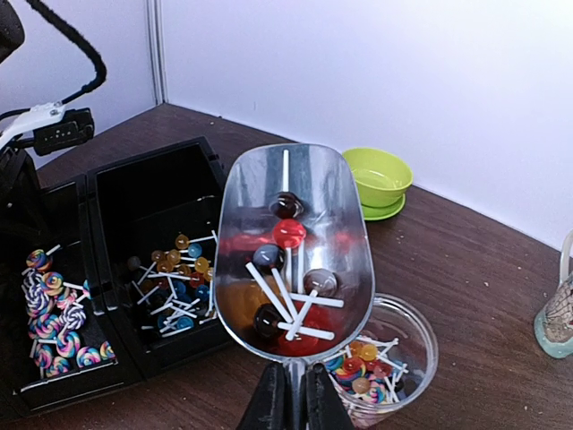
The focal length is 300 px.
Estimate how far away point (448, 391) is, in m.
0.234
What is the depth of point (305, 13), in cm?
44.6
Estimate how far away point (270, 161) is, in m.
0.146
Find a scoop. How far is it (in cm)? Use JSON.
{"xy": [311, 172], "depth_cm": 14.8}
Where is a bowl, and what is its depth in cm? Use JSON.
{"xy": [382, 176], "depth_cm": 46.5}
